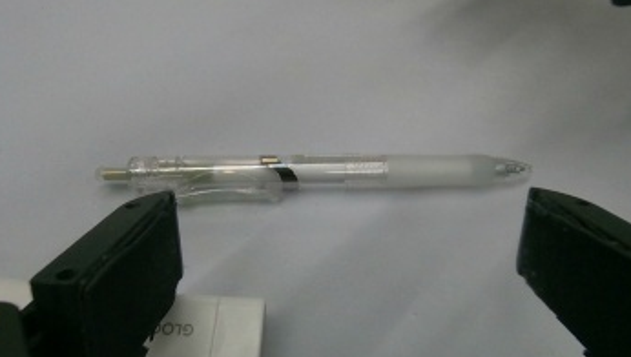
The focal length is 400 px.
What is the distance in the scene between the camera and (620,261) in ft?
0.21

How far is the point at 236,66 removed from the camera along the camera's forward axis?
0.17 meters

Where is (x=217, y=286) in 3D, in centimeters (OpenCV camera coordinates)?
(-3.0, 3.4, 12.1)

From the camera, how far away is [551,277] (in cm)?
8.0

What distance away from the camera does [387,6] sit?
7.70 inches

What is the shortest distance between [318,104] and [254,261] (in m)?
0.07

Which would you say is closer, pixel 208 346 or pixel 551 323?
pixel 208 346

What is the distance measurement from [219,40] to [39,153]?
0.09 m

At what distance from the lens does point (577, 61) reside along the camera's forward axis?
184mm

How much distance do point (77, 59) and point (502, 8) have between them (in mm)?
201

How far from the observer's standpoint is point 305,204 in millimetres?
138

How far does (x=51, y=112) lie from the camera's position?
0.494 feet

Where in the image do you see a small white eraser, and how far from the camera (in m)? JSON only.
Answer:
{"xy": [212, 337], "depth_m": 0.095}

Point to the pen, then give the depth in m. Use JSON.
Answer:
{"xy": [314, 172], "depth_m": 0.140}

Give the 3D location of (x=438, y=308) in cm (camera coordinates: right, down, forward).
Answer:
(3.8, 4.0, 12.2)

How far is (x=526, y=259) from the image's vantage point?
8.7 cm

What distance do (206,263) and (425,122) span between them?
0.10 m

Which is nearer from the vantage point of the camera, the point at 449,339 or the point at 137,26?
the point at 449,339

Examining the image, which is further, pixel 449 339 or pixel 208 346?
pixel 449 339
